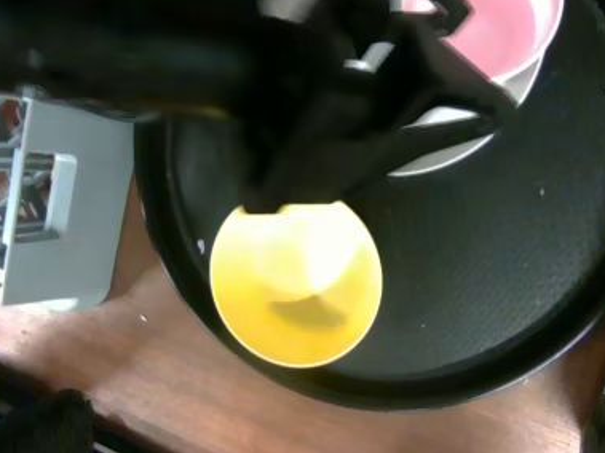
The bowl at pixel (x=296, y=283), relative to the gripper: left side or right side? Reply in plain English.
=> To grasp the bowl at pixel (x=296, y=283), the jaws have to slide left.
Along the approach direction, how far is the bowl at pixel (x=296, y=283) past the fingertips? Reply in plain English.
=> The axial distance from the jaws to the bowl at pixel (x=296, y=283) is 26.5 centimetres.
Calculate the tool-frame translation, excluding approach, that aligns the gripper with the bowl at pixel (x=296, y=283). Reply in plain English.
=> The sideways and vertical offset from the gripper's axis to the bowl at pixel (x=296, y=283) is 3.1 centimetres left and 12.7 centimetres down.
